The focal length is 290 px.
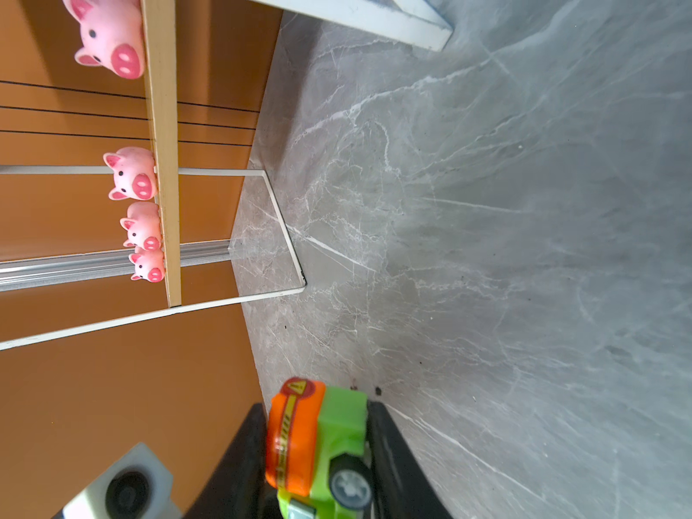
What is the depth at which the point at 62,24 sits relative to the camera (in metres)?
0.298

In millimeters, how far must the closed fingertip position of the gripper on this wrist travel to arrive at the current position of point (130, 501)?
118

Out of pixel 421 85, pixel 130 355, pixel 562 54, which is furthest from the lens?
pixel 130 355

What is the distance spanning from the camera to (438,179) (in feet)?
0.655

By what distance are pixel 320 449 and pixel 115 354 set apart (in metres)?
0.720

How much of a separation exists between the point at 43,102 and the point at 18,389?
0.499m

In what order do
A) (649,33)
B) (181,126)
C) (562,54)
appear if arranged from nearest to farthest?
(649,33)
(562,54)
(181,126)

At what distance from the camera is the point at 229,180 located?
2.013 feet

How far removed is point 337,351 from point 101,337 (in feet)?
1.917

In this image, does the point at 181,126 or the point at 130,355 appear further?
the point at 130,355

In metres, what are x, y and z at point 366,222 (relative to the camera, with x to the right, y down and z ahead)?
(0.017, -0.032, 0.266)

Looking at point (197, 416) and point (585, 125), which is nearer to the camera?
point (585, 125)

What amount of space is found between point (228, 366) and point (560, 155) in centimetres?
72.0

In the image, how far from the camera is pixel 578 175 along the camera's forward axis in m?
0.141

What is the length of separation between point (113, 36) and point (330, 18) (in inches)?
3.98

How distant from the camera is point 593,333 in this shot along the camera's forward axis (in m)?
0.144

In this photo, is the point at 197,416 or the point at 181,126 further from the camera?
the point at 197,416

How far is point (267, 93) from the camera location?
417 millimetres

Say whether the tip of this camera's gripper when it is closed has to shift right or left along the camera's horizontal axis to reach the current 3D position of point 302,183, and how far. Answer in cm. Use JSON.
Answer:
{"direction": "left", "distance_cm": 4.6}

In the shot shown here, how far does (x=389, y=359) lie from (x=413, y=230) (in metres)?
0.111

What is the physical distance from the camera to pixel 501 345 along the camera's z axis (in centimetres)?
18.0

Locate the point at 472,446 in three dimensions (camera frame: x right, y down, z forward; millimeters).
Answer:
(82, 115, 205)

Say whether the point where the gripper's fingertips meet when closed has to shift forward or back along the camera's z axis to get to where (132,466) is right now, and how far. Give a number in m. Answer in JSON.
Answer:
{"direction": "forward", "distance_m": 0.047}

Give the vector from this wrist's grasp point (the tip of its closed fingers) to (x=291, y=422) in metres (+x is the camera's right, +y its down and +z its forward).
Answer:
(-0.005, -0.004, -0.012)

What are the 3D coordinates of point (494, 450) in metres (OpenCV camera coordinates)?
(0.090, 0.109, 0.192)

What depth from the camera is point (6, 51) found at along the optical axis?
0.294 meters

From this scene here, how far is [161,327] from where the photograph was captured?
652mm
